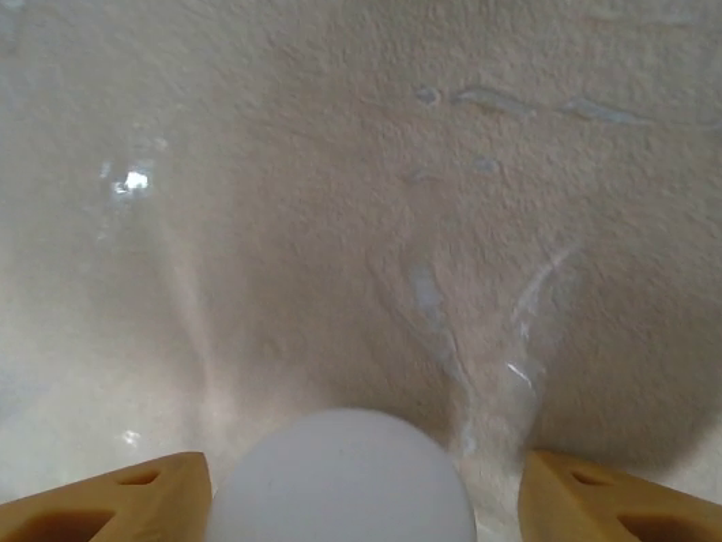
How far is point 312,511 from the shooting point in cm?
7.2

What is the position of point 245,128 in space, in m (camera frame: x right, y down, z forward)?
(-0.014, -0.017, 0.065)

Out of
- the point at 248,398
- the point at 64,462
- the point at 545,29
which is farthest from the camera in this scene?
the point at 64,462

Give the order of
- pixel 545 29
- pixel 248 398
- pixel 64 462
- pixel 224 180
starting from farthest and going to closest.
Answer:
1. pixel 64 462
2. pixel 248 398
3. pixel 224 180
4. pixel 545 29

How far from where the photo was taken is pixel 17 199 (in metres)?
0.08

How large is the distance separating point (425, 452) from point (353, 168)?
42 mm

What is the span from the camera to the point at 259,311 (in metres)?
0.09

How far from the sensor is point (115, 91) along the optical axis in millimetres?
67

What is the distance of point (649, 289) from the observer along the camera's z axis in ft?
0.21

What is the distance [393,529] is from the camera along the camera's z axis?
0.07m

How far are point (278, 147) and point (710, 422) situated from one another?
7.1cm

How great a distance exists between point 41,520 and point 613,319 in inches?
3.13

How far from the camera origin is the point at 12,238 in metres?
0.09

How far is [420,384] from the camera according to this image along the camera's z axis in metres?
0.09

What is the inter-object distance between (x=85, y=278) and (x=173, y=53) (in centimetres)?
4.9

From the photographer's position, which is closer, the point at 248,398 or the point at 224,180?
the point at 224,180

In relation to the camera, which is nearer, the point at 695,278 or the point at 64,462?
the point at 695,278

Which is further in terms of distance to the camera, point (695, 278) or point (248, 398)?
point (248, 398)

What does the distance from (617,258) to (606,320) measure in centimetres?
1.0

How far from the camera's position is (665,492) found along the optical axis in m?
0.07

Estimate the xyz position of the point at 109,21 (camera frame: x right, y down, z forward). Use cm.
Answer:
(-2.8, -2.8, 6.1)

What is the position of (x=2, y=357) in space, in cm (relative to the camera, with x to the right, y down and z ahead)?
(-8.1, 2.0, 12.0)
